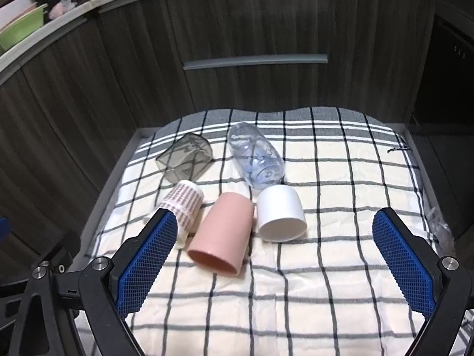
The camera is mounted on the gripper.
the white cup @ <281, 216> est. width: 0.064 m
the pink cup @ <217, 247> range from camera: 0.283 m
